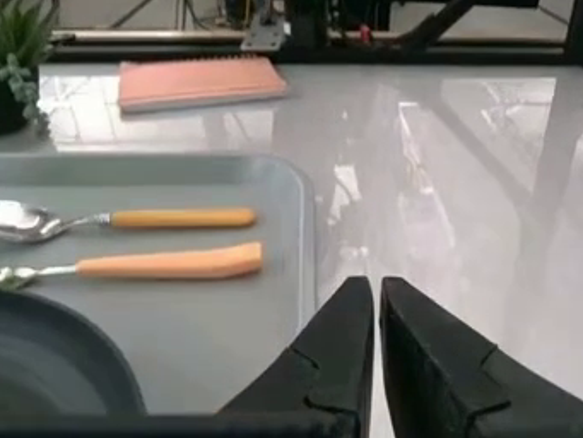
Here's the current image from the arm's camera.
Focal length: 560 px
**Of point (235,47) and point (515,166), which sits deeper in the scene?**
point (235,47)

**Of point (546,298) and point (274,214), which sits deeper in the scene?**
point (274,214)

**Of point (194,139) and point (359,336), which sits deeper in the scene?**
point (194,139)

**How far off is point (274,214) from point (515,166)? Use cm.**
21.6

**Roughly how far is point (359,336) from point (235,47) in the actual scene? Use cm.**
70.3

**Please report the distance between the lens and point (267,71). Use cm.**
65.1

